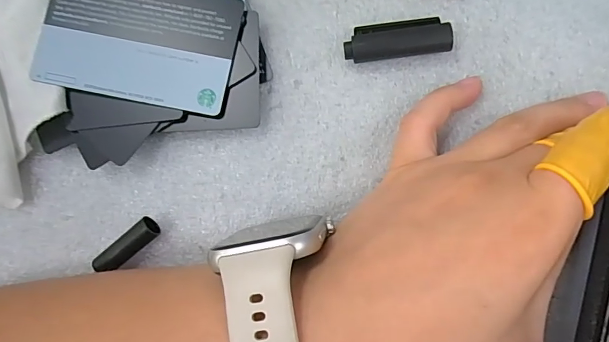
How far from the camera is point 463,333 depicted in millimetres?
121

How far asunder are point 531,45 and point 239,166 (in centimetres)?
13.7

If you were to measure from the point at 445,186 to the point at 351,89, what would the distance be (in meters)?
0.07

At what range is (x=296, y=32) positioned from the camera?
0.19m

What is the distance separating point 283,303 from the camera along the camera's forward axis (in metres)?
0.12

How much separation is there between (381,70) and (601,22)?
9.5 centimetres

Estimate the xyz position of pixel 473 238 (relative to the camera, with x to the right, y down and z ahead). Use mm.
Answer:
(50, 20, 123)

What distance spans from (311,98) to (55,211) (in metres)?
0.12

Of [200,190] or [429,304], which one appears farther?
[200,190]

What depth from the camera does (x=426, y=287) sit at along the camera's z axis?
0.12 meters

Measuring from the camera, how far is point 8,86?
193 millimetres

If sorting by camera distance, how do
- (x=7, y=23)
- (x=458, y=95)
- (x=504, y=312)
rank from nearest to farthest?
(x=504, y=312), (x=458, y=95), (x=7, y=23)

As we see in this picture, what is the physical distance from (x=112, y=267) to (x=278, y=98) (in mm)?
102

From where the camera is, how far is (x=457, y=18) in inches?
7.33

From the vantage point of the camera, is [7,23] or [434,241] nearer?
[434,241]

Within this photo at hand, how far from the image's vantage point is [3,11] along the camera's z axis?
7.58 inches

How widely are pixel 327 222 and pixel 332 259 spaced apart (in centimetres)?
1.9

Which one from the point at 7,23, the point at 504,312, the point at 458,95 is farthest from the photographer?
the point at 7,23

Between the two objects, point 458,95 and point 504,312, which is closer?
point 504,312

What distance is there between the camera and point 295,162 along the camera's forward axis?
7.33 inches

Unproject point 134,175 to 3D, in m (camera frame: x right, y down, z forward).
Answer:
(-0.076, 0.002, 0.194)

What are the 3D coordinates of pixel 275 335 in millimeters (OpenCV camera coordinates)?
(-8, 47, 123)

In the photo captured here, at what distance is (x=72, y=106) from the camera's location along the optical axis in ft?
0.61
